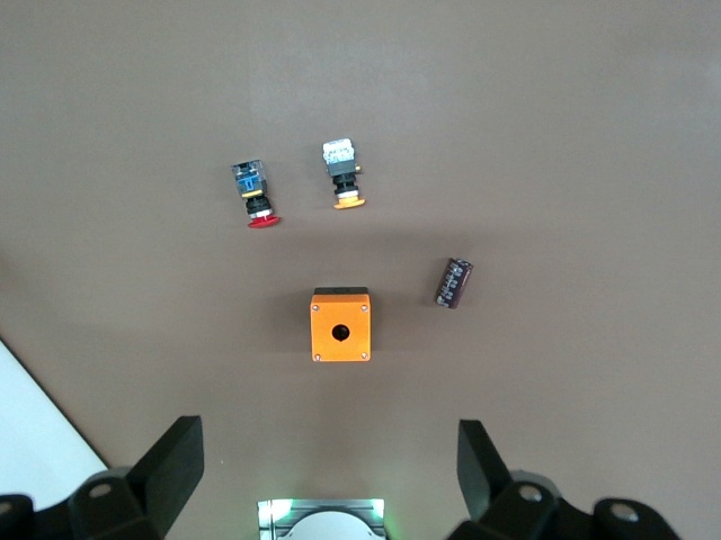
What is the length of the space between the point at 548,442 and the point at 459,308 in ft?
0.88

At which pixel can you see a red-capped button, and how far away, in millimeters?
(255, 194), 513 millimeters

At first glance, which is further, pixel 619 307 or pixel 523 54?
pixel 619 307

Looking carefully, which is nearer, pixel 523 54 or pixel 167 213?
pixel 523 54

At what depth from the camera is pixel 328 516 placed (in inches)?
25.94

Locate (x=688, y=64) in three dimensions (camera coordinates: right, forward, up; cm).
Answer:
(39.2, 52.0, 25.0)

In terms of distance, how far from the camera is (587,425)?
659 mm

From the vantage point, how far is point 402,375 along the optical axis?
62.6 centimetres

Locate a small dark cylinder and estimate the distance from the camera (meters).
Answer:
[454,281], 0.564 meters

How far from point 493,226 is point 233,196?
0.34 metres

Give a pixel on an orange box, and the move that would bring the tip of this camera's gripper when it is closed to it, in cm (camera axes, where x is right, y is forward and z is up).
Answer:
[339, 325], offset (-1.9, 38.1, -0.8)

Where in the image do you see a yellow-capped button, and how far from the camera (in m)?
[343,172], 0.519 m

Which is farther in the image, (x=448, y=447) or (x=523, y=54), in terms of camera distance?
(x=448, y=447)

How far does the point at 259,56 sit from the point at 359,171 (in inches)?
6.91

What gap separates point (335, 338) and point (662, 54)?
522mm

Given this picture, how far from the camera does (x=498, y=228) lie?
0.57m

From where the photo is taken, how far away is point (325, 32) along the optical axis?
49.9cm

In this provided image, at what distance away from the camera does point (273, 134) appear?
528mm

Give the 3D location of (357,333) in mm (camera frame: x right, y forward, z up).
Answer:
(-7, 539, -76)

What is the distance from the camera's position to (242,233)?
56.1cm

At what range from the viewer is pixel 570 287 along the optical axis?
1.955 ft
